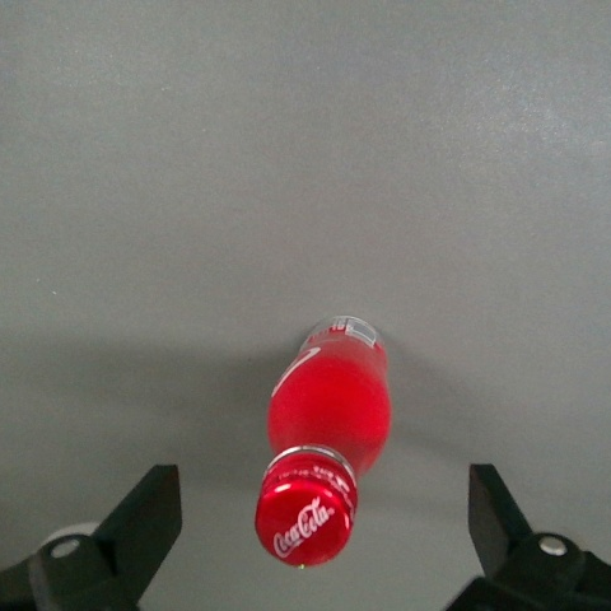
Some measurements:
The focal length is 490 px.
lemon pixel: no lemon in this image
